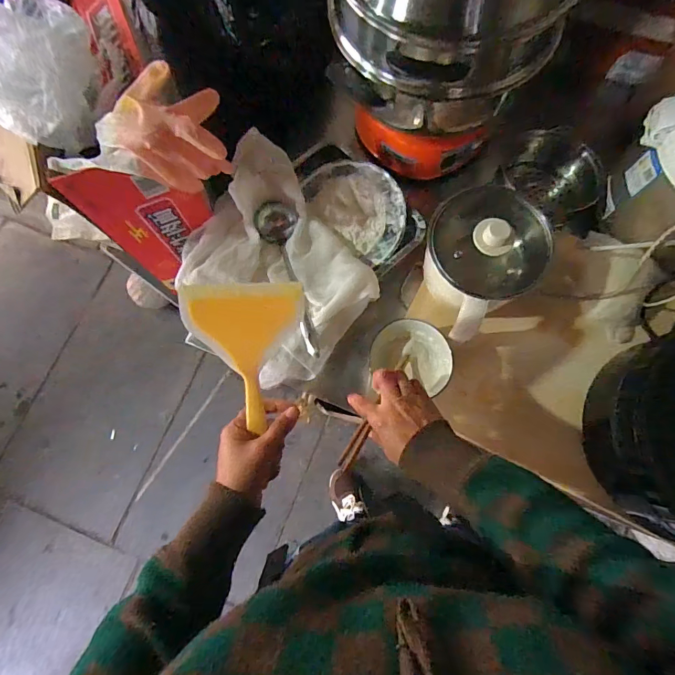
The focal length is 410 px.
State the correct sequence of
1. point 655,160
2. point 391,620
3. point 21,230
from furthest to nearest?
point 21,230, point 655,160, point 391,620

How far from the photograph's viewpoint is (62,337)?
1.54 m

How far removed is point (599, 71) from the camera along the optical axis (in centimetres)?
72.0

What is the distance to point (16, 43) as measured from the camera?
0.46 meters

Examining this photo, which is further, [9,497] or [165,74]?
[9,497]

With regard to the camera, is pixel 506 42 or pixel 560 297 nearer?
pixel 506 42

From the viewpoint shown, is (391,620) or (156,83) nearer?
(391,620)

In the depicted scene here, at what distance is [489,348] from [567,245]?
0.21 m

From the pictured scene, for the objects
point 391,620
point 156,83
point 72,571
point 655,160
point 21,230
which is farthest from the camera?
point 21,230

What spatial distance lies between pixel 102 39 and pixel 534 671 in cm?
78.4

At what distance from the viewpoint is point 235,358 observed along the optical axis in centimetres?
40.4

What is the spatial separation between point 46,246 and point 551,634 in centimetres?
184.4

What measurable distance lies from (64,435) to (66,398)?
0.420 ft

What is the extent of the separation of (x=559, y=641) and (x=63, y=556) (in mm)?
1538

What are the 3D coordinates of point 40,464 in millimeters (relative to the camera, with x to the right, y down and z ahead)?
(-1010, 431, 1378)

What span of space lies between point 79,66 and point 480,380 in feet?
2.32

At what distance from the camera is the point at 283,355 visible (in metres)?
0.63

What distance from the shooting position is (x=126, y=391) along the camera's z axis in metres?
1.45

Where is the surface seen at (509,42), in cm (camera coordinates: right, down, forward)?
(22.3, -38.4, 52.7)

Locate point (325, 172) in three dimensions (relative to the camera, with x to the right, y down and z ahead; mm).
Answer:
(-21, -286, 705)

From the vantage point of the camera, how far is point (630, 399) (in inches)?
21.37

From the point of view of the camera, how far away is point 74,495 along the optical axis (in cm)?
133.8

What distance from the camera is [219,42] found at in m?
0.63
